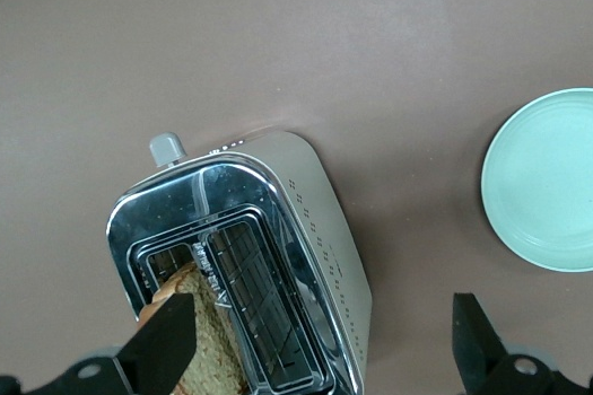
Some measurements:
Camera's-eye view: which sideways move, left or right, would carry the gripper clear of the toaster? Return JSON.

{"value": "right"}

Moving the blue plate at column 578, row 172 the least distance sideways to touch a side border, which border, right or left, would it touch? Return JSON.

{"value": "right"}

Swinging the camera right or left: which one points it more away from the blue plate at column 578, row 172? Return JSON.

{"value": "left"}

